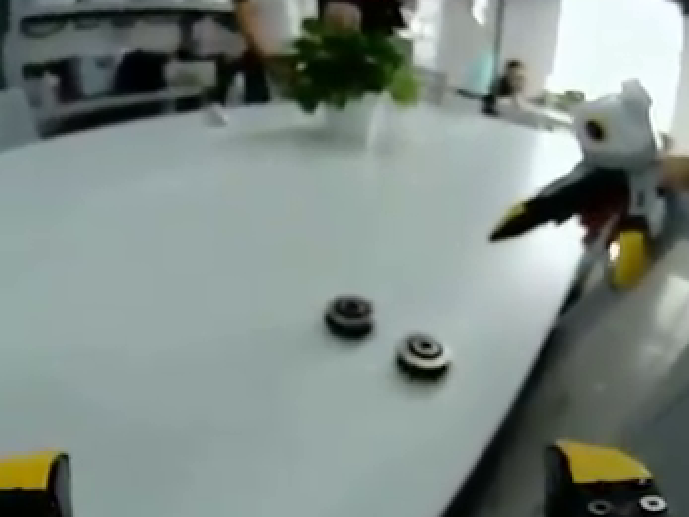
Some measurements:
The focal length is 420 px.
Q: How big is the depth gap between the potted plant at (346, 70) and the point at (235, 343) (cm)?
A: 55.8 centimeters
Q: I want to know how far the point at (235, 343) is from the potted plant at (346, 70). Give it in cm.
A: 74.8 centimeters
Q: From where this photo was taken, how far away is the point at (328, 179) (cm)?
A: 73.1 centimeters
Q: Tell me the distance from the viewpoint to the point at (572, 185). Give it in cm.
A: 37.0 centimeters
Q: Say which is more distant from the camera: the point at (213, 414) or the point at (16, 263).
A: the point at (16, 263)
